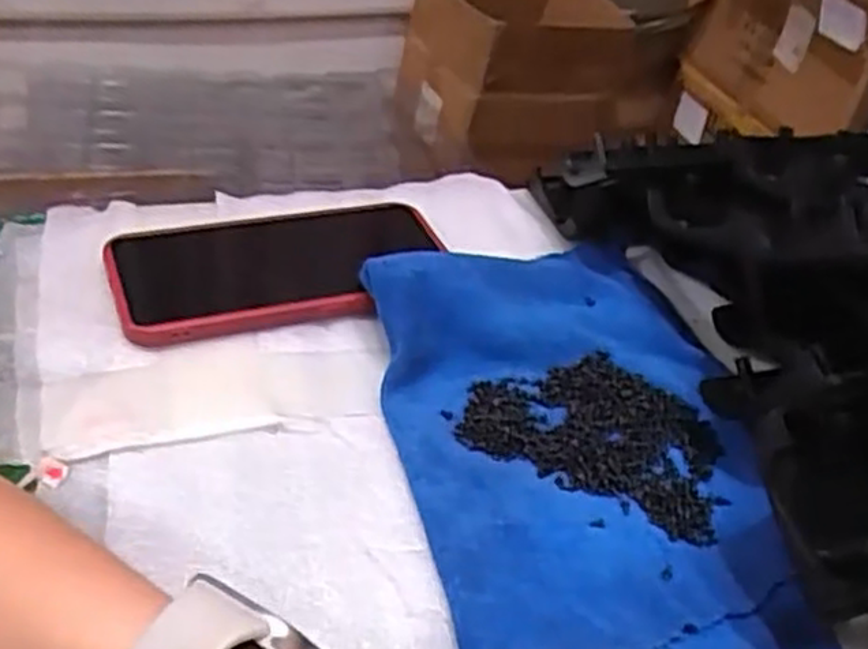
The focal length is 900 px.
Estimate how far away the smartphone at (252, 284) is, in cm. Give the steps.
Edges: (109, 288), (443, 247)
Physical span across the line of sight: about 16.8 cm
Span in the image = sqrt((443 - 109)^2 + (288 - 247)^2) = 337 px
Distance from the camera = focal length * physical span / span in the image = 900 * 16.8 / 337 = 44.9 cm
